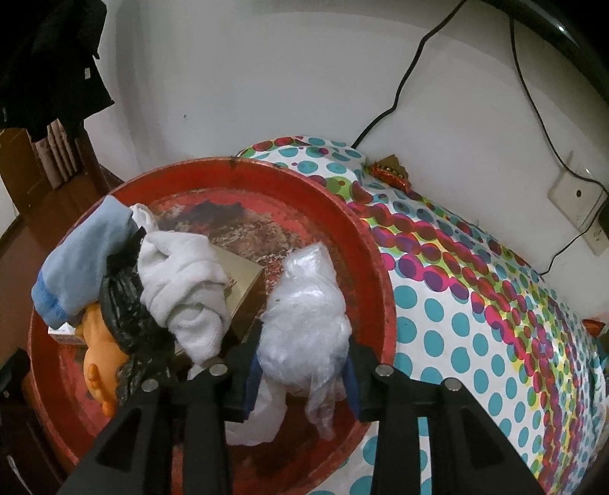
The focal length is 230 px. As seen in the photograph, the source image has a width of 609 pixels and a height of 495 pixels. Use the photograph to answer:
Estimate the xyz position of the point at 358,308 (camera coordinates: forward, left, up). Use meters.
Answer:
(0.180, -0.046, -0.036)

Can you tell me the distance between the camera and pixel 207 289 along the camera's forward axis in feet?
0.352

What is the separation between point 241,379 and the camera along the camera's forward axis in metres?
0.071

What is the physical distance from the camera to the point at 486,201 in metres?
0.249

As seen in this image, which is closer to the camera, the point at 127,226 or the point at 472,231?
the point at 127,226

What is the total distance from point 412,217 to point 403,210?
14mm

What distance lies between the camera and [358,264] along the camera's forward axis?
7.38 inches

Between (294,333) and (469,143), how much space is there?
317 mm

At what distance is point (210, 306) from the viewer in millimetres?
108

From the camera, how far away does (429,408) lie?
0.200 feet

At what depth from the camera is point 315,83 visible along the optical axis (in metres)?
0.277

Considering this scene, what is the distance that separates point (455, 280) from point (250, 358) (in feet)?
0.753

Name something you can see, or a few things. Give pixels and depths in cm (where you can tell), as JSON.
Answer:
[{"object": "clear plastic bag", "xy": [307, 315]}, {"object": "gold box", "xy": [243, 281], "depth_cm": 14.1}, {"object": "tray", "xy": [377, 267], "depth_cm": 16.6}, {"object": "white cloth", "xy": [187, 285], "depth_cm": 9.9}]

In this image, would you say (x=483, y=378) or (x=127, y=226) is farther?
(x=483, y=378)

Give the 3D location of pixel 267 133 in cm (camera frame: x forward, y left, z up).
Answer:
(38.8, 6.1, 24.3)

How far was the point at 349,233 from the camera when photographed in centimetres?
19.6

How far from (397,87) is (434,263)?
23.2 cm
